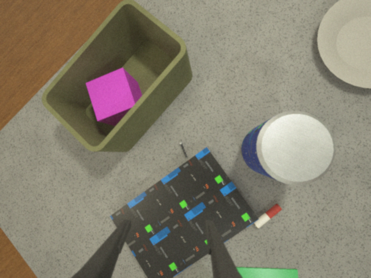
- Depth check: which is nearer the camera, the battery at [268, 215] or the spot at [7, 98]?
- The battery at [268, 215].
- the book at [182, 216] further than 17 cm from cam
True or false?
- True.
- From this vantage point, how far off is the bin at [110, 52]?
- About 29.7 cm.
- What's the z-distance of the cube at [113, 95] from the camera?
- About 27.6 cm.
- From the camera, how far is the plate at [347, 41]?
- About 29.8 cm.
